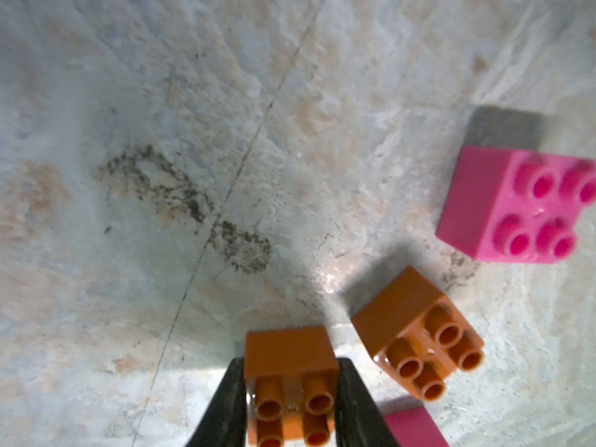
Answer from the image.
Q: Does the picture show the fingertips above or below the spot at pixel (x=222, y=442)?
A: above
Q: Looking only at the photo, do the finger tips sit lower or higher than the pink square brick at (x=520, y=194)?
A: lower
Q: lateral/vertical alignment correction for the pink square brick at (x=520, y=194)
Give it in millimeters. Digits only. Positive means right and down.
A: (+67, -63)
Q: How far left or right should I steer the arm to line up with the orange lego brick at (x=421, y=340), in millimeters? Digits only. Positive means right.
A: +45
